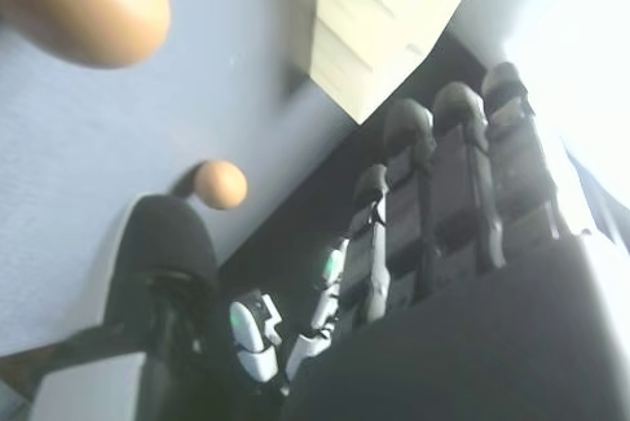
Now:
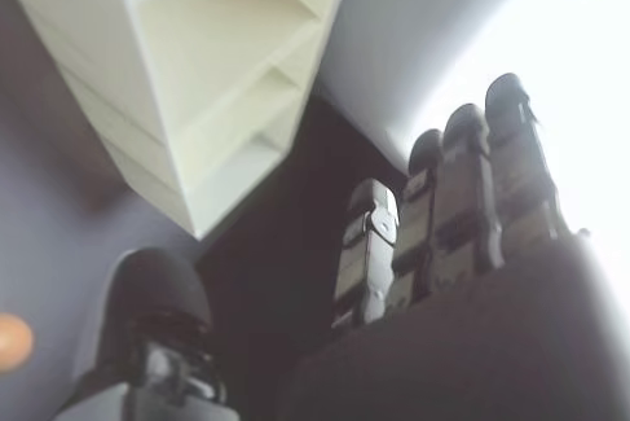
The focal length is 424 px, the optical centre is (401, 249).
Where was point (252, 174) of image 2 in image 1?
[400, 75]
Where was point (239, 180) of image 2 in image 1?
[390, 79]
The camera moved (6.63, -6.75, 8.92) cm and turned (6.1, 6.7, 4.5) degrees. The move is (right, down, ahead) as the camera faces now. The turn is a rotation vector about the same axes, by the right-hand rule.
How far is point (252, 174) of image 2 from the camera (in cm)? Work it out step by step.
Same point in image 1: (400, 75)
Lens distortion: small
Without the rotation = (400, 75) rotated by (-6.1, -6.7, -4.5) degrees = (340, 127)
Shift in x = 340 - 252 = 88 px
Pixels from centre = 340 - 401 = -61 px
Depth = (focal length × move right - pixels from centre × move ahead) / shift = (424 × 6.63 - (-61) × 8.92) / 88 = (2811.12 - (-544.12)) / 88 = 3355.24 / 88 = 38.1 cm
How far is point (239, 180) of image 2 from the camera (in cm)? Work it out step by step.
Same point in image 1: (390, 79)
Lens distortion: small
Without the rotation = (390, 79) rotated by (-6.1, -6.7, -4.5) degrees = (330, 131)
Shift in x = 330 - 239 = 91 px
Pixels from centre = 330 - 401 = -71 px
Depth = (focal length × move right - pixels from centre × move ahead) / shift = (424 × 6.63 - (-71) × 8.92) / 91 = (2811.12 - (-633.32)) / 91 = 3444.44 / 91 = 37.9 cm
